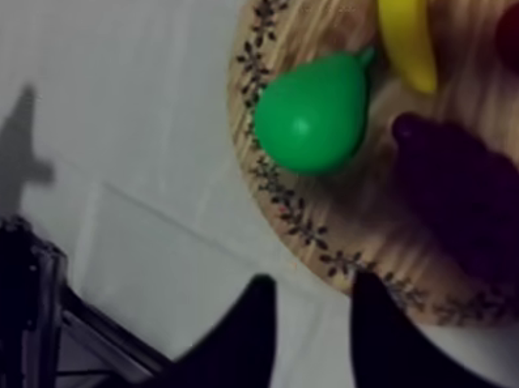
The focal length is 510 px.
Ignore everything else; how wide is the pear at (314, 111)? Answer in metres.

That'd be about 0.067m.

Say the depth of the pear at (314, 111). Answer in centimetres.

Its depth is about 29.1cm.

